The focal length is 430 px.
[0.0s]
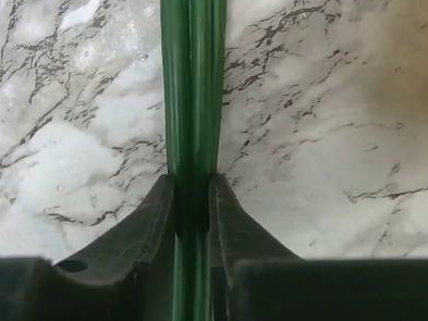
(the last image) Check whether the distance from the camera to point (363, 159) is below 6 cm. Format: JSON {"answer": false}
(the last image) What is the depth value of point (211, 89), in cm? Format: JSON {"answer_cm": 13.6}
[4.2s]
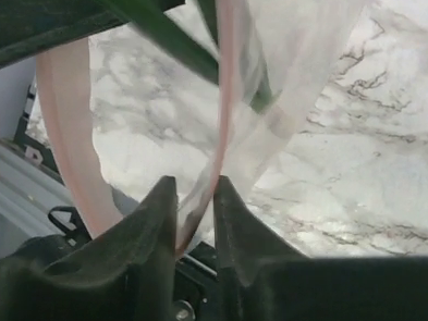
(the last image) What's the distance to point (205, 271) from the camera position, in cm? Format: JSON {"answer_cm": 45.5}
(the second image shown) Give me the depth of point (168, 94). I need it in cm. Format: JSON {"answer_cm": 46.9}
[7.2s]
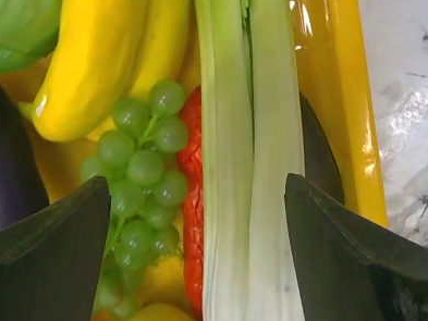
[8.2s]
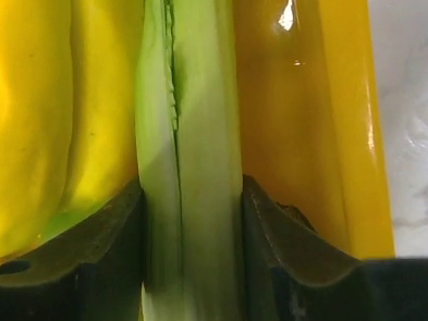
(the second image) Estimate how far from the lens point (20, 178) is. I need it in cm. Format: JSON {"answer_cm": 59.7}
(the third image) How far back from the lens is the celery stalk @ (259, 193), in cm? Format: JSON {"answer_cm": 18.5}
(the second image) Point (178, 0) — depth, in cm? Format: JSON {"answer_cm": 11.6}
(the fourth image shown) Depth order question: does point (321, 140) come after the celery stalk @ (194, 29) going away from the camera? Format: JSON {"answer": true}
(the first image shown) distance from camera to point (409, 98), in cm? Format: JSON {"answer_cm": 13.5}
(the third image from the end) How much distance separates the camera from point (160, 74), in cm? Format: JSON {"answer_cm": 47.4}
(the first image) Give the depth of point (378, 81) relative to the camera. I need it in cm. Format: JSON {"answer_cm": 13.4}
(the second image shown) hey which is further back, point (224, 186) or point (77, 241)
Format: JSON {"answer": "point (77, 241)"}
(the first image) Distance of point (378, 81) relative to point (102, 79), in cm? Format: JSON {"answer_cm": 9.0}
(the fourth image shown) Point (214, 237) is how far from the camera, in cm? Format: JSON {"answer_cm": 11.5}
